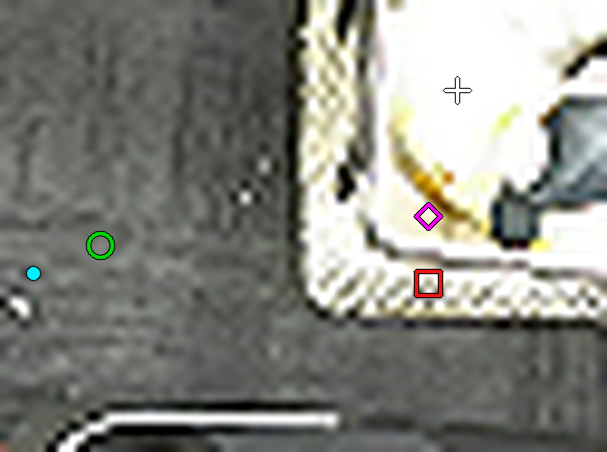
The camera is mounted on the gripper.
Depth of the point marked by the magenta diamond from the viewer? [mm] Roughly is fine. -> 825 millimetres
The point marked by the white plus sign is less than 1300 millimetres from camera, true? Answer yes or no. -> yes
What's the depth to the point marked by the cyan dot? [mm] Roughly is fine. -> 735 millimetres
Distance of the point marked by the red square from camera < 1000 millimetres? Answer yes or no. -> yes
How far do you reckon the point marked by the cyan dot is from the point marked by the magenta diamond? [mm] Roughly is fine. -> 341 millimetres
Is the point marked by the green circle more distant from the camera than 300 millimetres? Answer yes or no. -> yes
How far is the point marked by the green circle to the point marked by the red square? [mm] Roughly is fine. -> 268 millimetres
